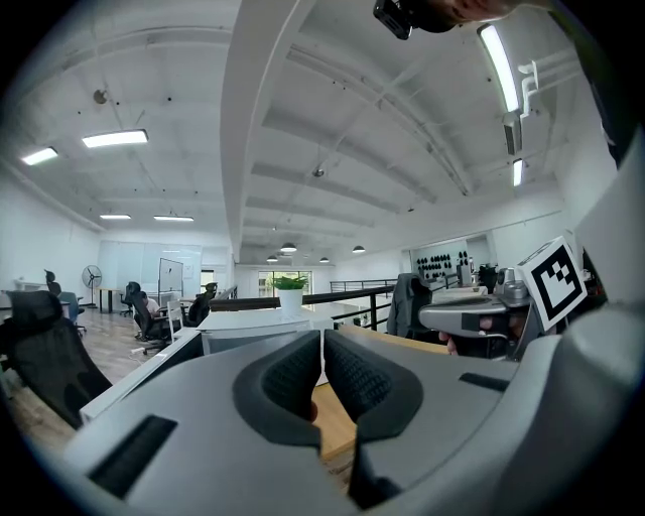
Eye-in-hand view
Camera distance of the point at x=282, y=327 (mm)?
478 mm.
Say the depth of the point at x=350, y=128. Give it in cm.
232.5 cm.
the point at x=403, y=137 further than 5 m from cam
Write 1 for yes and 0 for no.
0
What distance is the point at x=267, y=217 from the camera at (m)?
5.329 m.
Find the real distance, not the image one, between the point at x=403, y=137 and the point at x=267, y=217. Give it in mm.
4779 mm.
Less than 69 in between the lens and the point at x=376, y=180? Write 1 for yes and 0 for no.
0
